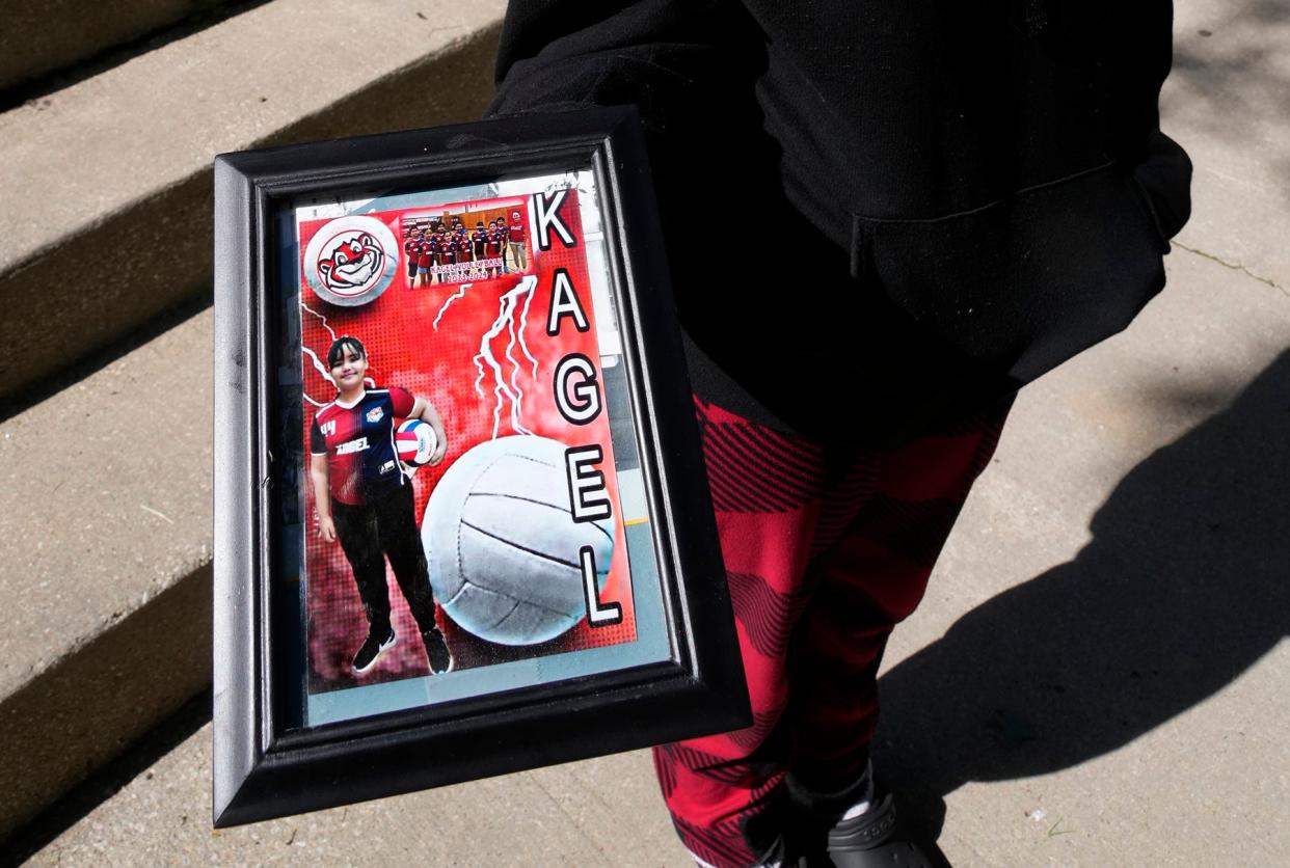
[INFO] measured depth of the red and black plaid pants near (809, 608): 1.7 m
[INFO] farther from camera (the hoodie pocket near (1023, 270) vs the framed photograph near (452, 466)): The hoodie pocket
[INFO] camera range to the black picture frame near (260, 490): 1.1 m
[INFO] depth to point (59, 744): 2.0 m
[INFO] the black picture frame near (260, 490) to the hoodie pocket near (1023, 270) dist: 0.7 m
[INFO] which farther point (0, 340) vs point (481, 145): Point (0, 340)
[INFO] point (483, 318) depth (from camera): 1.1 m
[INFO] the framed photograph near (452, 466) / the red and black plaid pants near (809, 608) distance: 0.7 m
